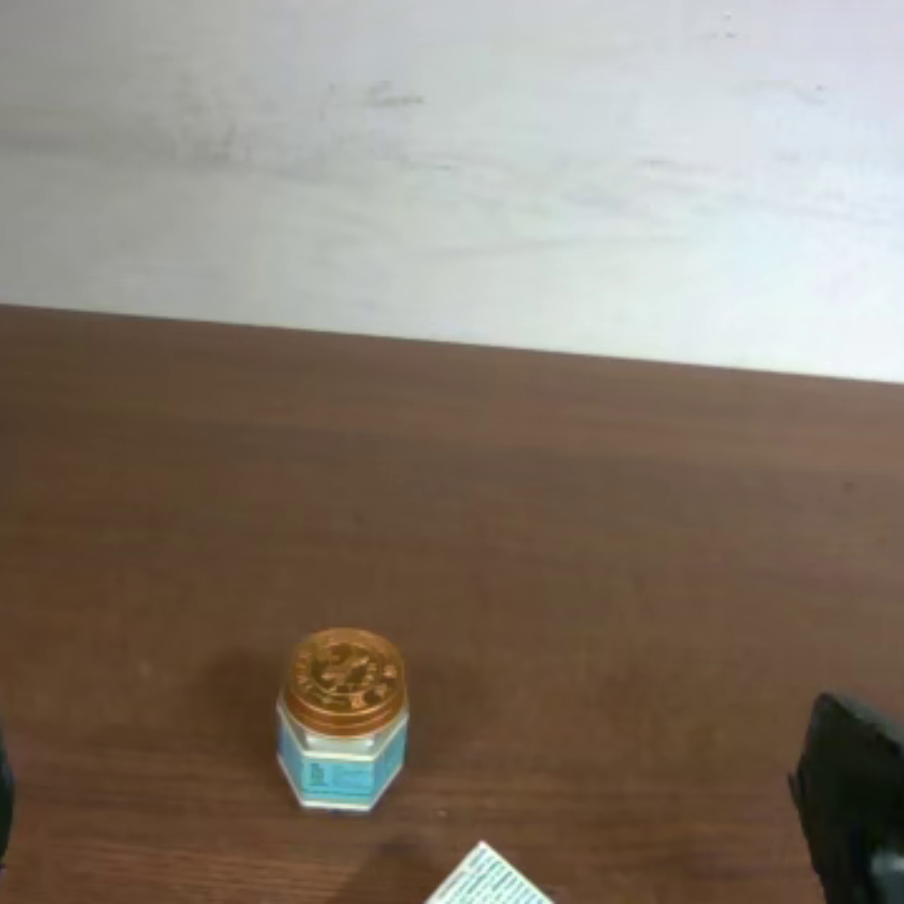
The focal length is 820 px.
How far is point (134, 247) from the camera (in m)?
0.608
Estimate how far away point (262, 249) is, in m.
0.607
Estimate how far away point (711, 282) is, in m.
0.610
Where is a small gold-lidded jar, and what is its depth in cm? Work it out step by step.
Pixel: (345, 689)
Endpoints: (342, 629), (342, 809)
Size in pixels = 809 - 629 = 180 px
True size: about 6.0 cm
Depth = focal length * true size / size in pixels = 820 * 6.0 / 180 = 27.3 cm
